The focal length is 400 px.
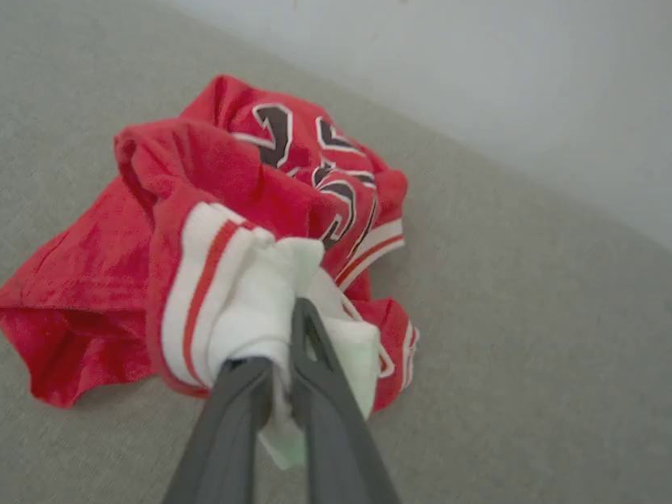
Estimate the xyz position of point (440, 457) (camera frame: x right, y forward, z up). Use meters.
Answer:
(0.053, 0.214, -0.106)

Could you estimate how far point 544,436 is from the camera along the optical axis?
236 millimetres

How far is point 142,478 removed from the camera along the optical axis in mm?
175

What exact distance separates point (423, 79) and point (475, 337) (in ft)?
1.19

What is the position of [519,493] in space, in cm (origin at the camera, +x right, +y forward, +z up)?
(9.4, 21.7, -12.5)

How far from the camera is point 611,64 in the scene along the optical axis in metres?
0.42

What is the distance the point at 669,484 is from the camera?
0.817 feet

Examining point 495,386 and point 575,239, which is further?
point 575,239

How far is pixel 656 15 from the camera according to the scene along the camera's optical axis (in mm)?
373

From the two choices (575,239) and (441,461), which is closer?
(441,461)

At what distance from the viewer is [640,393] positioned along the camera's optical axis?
272 mm

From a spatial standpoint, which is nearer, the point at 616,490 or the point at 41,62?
the point at 616,490

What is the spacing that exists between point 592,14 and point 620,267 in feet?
0.79

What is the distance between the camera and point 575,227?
1.091 feet

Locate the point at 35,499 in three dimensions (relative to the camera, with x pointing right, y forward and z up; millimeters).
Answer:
(-137, 163, -114)

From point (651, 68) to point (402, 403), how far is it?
406 mm

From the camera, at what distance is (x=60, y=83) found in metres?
0.27

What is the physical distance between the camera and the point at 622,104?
44.1 centimetres

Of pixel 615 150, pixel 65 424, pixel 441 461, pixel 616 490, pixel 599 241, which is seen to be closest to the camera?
pixel 65 424

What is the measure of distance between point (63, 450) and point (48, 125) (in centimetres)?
20.6

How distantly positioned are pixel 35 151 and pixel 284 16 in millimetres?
384

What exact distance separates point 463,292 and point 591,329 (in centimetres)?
9.2

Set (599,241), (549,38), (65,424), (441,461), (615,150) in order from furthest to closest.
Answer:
(615,150) → (549,38) → (599,241) → (441,461) → (65,424)
